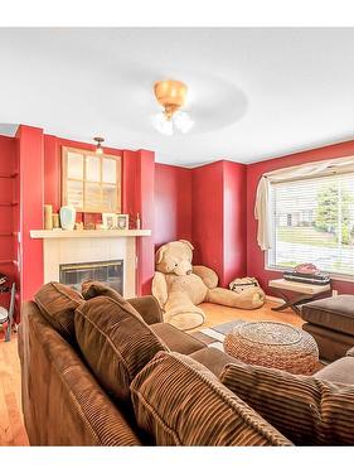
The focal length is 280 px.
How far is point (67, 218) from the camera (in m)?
3.41
